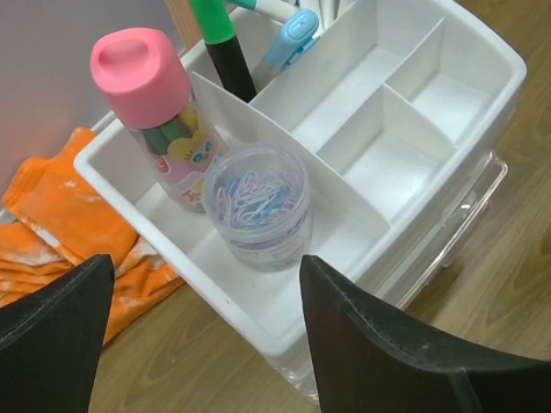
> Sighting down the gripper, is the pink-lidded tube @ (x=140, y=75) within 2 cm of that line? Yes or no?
no
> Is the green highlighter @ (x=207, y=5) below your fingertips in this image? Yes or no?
no
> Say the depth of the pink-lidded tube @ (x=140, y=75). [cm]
~20.9 cm
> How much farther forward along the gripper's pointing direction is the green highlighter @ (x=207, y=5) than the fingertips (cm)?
~18.2 cm
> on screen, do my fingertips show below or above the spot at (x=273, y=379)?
above
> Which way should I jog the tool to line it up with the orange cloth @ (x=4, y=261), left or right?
left
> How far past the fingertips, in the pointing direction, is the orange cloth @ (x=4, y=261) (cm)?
~19.9 cm
